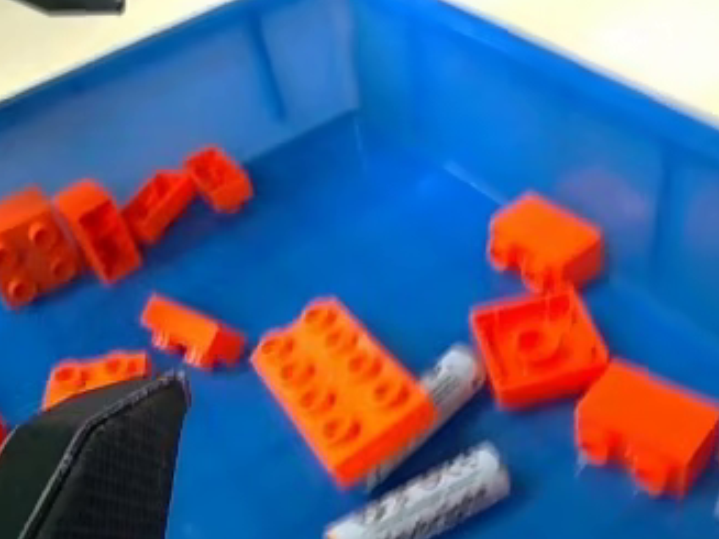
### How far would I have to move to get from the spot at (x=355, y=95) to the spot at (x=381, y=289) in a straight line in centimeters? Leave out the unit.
11.2

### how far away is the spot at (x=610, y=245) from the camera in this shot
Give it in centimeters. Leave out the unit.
26.0

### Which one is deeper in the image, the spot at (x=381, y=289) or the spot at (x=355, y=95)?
spot at (x=355, y=95)

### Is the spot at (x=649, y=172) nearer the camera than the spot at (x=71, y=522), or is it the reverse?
spot at (x=71, y=522)

